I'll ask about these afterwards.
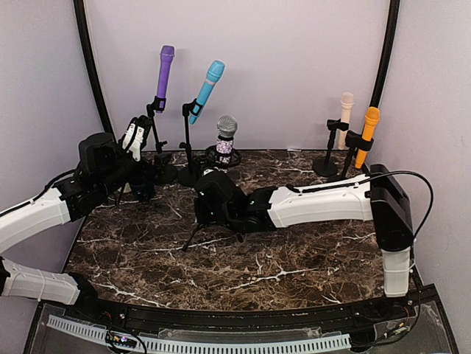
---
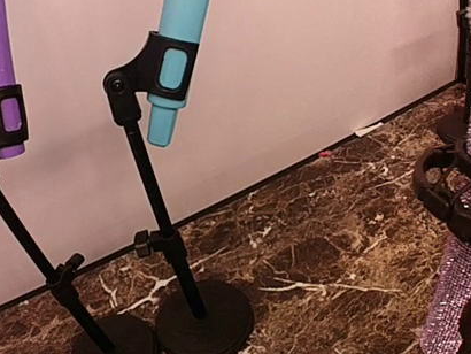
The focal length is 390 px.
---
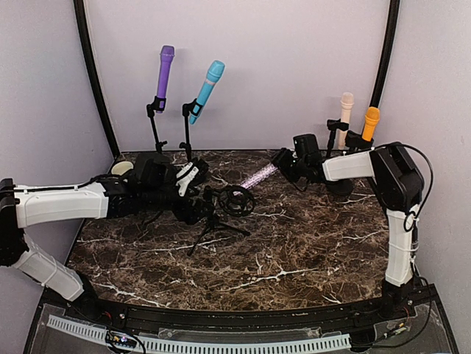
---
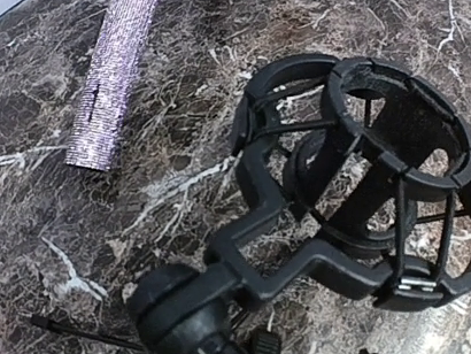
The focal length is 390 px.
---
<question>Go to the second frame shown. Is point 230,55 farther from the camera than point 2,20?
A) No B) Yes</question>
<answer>B</answer>
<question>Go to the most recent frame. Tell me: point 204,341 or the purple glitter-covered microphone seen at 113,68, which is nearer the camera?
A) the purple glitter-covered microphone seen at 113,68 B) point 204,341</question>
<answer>B</answer>
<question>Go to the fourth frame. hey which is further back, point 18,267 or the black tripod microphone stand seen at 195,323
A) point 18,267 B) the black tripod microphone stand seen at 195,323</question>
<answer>A</answer>
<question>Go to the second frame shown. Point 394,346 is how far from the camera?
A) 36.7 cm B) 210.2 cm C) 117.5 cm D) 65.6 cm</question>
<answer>A</answer>
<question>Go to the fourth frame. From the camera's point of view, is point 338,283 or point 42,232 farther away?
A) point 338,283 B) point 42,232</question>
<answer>B</answer>
